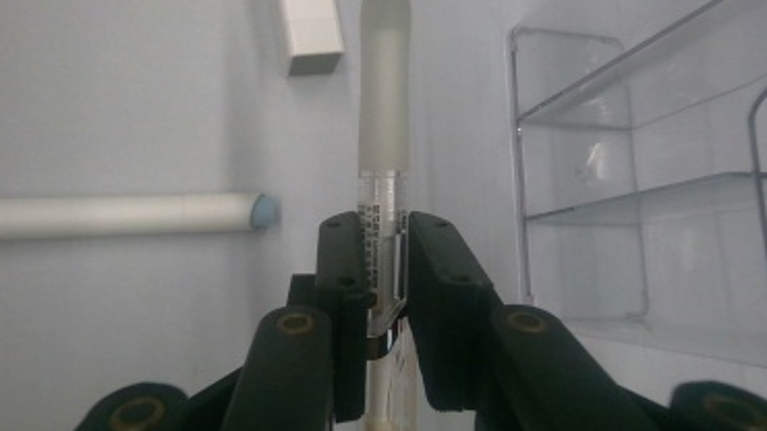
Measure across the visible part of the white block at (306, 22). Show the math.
Real size ≈ 1.7 cm
Edges: (286, 25), (338, 18)
Apparent size = √((338 − 286)² + (25 − 18)²) = 52 px
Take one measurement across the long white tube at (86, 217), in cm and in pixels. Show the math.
Real size ≈ 1.1 cm
Edges: (85, 198), (87, 236)
Apparent size = √((87 − 85)² + (236 − 198)²) = 38 px
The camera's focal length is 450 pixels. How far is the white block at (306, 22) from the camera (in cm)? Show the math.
Depth = focal length × real size / apparent size = 450 × 1.7 / 52 = 14.7 cm
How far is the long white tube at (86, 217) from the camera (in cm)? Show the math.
Depth = focal length × real size / apparent size = 450 × 1.1 / 38 = 13.0 cm
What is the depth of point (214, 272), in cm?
15.1
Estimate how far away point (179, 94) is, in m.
0.156
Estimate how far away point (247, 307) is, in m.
0.152
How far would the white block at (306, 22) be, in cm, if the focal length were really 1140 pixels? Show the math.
Depth = focal length × real size / apparent size = 1140 × 1.7 / 52 = 37.3 cm
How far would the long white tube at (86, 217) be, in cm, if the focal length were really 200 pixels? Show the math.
Depth = focal length × real size / apparent size = 200 × 1.1 / 38 = 5.8 cm
